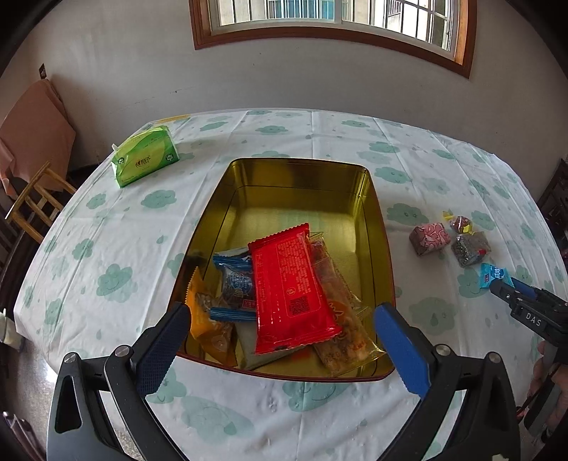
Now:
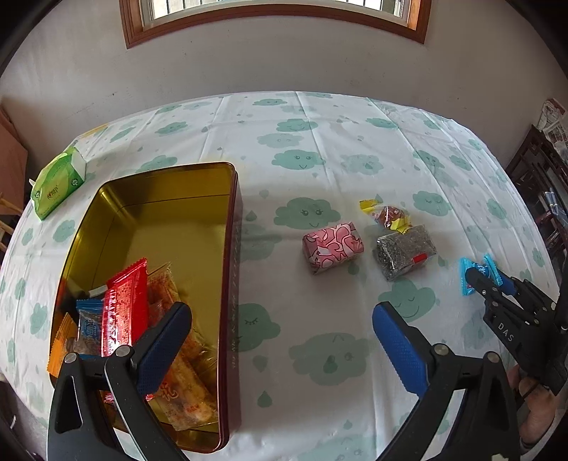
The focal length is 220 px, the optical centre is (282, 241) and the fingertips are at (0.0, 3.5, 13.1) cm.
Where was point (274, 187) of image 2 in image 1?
[381, 193]
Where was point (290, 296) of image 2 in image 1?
[406, 269]
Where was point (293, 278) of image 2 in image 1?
[406, 257]
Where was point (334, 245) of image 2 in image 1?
[435, 235]
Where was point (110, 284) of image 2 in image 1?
[256, 244]
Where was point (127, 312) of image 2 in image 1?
[302, 264]
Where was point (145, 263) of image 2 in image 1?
[307, 228]
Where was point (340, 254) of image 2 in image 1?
[438, 241]
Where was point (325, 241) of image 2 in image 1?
[430, 232]
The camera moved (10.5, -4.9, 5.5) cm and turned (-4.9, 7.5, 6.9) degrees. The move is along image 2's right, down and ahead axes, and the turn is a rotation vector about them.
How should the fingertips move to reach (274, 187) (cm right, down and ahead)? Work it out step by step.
Same point in image 1: (381, 193)
Lens distortion: too large to triangulate
Estimated depth ~ 24.8 cm
Right of the camera ~ -0.9 cm
Down from the camera ~ -6.3 cm
From the fingertips = (right, down, depth) - fingertips = (-0.9, -6.3, 24.8) - (0.0, 3.5, 13.1) = (-0.9, -9.8, 11.7) cm
Would closing now pinch that exact spot? no
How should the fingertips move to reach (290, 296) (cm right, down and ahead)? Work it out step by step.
Same point in image 1: (406, 269)
Lens distortion: too large to triangulate
Estimated depth ~ 18.1 cm
Right of the camera ~ 0.7 cm
Down from the camera ~ 4.7 cm
From the fingertips = (right, down, depth) - fingertips = (0.7, 4.7, 18.1) - (0.0, 3.5, 13.1) = (0.7, 1.2, 5.0) cm
Would closing now pinch that exact spot? no
